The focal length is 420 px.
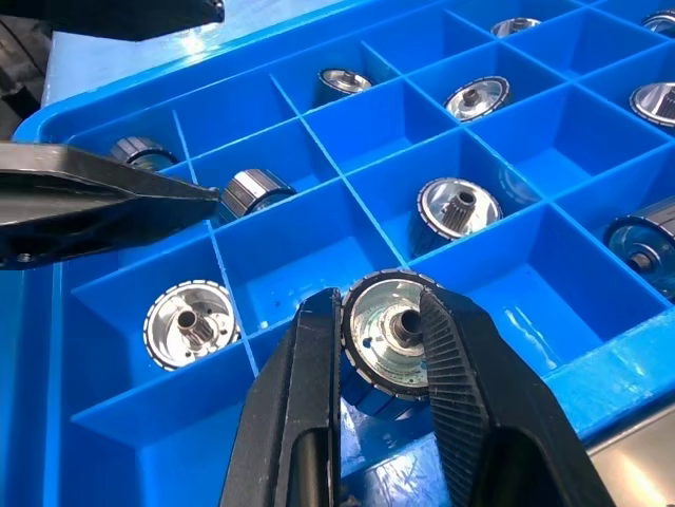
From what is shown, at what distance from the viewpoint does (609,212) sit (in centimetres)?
16.5

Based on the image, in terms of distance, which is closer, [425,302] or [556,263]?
[425,302]

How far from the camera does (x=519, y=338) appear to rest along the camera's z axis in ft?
0.505

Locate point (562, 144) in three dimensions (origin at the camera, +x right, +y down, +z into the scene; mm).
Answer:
(111, -53, 199)

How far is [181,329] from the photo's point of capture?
147 mm

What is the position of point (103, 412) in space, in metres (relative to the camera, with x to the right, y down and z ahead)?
(-0.067, 0.046, 0.120)

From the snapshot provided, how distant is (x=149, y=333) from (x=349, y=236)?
92 mm

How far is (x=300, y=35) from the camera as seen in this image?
220 millimetres

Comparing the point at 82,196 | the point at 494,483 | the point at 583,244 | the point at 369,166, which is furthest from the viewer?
the point at 369,166

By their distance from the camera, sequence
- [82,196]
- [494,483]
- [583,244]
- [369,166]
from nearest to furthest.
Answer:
[494,483] → [82,196] → [583,244] → [369,166]

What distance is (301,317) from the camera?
0.277 ft

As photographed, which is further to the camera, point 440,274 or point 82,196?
point 440,274

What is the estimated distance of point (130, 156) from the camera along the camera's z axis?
0.201 meters

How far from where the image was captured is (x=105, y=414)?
0.121 meters

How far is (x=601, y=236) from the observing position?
0.168m

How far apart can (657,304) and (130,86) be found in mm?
231

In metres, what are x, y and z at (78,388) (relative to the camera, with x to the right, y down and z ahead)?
(-0.077, 0.040, 0.125)

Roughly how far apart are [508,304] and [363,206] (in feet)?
0.224

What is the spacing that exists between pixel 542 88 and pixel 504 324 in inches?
4.67

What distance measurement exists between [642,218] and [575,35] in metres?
0.137

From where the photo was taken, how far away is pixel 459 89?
0.212 m

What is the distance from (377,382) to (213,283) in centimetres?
8.5
